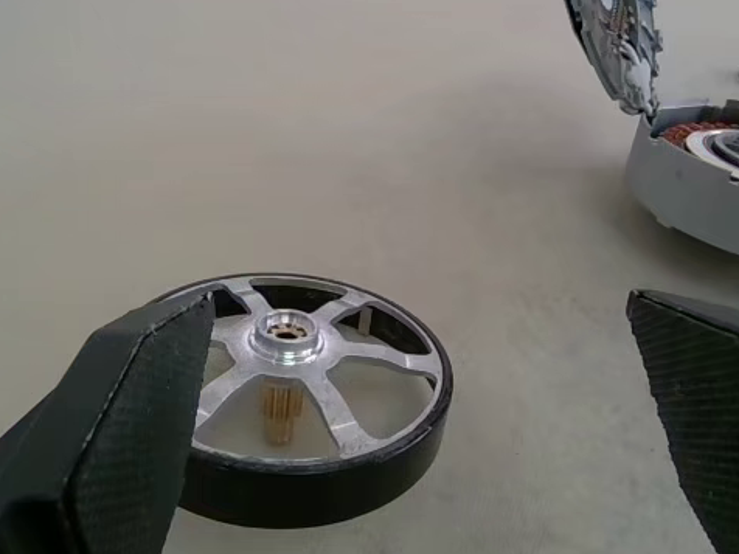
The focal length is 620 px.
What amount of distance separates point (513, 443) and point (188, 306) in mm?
104

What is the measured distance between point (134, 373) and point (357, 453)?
0.206 feet

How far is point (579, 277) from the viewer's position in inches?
8.27

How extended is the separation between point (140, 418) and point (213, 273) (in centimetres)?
13.9

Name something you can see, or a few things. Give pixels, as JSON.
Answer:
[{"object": "spoked rotor", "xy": [308, 396]}]

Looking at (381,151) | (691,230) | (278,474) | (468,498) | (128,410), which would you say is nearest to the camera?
(128,410)

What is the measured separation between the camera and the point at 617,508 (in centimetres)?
14.9

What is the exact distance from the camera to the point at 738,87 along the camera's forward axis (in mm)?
321

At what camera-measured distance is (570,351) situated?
7.30 inches

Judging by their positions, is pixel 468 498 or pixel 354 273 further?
pixel 354 273

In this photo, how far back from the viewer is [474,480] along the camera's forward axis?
0.503 feet

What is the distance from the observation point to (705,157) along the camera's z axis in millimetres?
205

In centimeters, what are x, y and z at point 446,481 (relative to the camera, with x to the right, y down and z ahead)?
(1.9, 5.0, 15.3)

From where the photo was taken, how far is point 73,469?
0.056 meters

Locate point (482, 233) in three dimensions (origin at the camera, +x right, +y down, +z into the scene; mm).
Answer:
(41, -16, 226)

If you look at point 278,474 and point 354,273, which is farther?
point 354,273

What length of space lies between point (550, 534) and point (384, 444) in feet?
0.164

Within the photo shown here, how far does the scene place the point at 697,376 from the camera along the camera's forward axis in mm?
83
